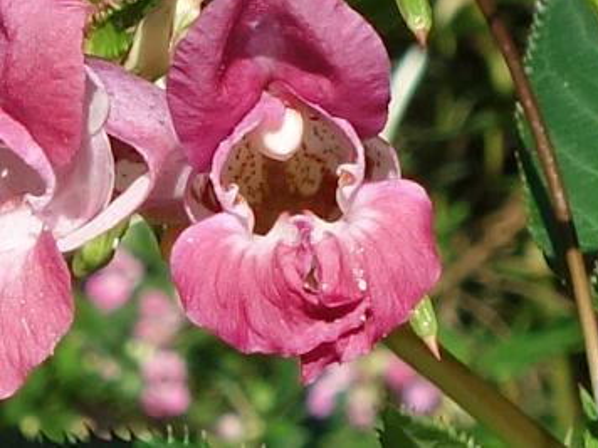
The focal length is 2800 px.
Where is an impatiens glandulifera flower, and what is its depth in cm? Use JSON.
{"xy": [294, 177], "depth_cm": 26.5}
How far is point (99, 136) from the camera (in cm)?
25.1
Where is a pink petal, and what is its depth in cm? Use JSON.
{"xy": [309, 277], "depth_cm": 24.7}
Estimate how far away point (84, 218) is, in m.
0.25
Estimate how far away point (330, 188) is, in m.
0.26
